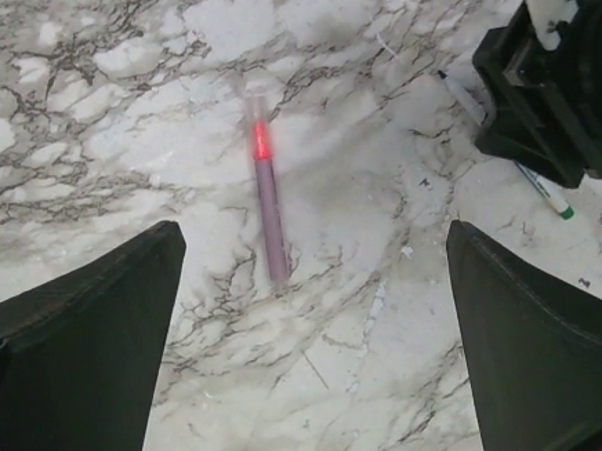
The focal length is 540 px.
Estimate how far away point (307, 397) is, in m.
0.35
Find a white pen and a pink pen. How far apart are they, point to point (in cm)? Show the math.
White pen: pixel (471, 106), depth ≈ 36.6 cm
Pink pen: pixel (263, 157), depth ≈ 33.9 cm
Difference in the image plane ≈ 14.1 cm
Depth difference = 36.6 − 33.9 = 2.7 cm
Total distance = √(difference in the image plane² + depth difference²) = √(14.1² + 2.7²) = 14.4 cm
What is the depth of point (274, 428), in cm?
34.2
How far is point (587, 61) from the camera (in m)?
0.24
